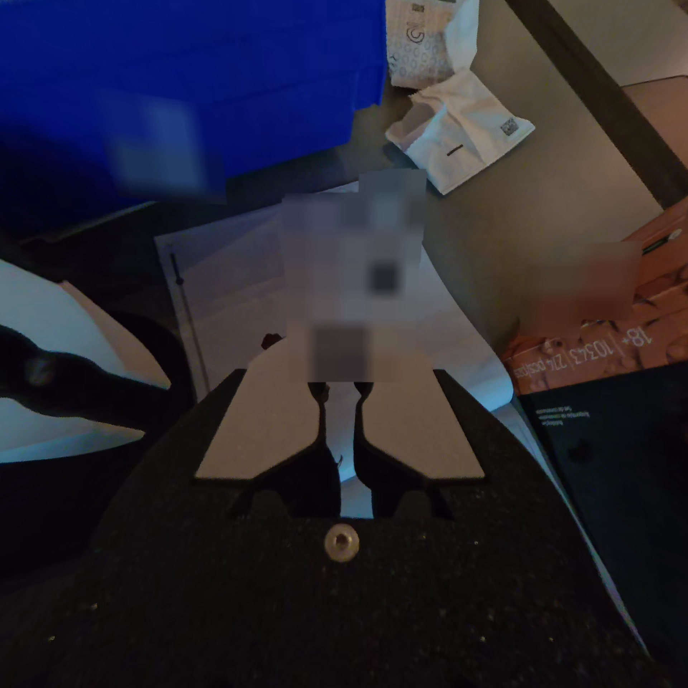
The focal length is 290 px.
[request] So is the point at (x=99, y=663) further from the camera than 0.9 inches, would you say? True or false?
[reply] True
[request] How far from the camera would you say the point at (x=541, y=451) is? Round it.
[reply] 7 inches
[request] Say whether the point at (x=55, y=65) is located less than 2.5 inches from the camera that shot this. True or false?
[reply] False
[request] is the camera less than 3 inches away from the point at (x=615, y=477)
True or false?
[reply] False
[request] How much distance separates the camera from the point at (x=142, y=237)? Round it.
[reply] 8 inches
